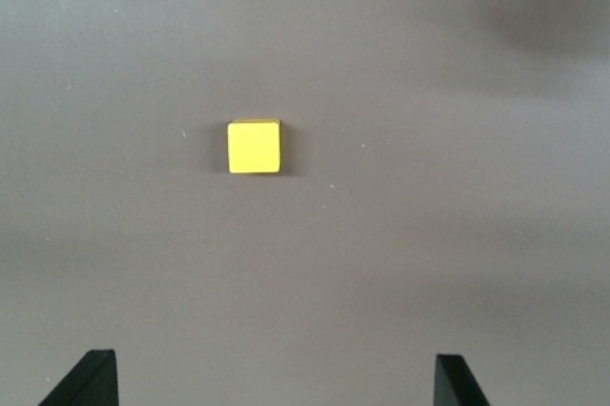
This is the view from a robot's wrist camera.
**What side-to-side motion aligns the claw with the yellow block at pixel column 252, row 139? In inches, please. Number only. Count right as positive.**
-1.9

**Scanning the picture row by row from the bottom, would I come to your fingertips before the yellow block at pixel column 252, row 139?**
yes

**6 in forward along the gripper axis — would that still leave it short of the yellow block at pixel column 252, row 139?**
yes

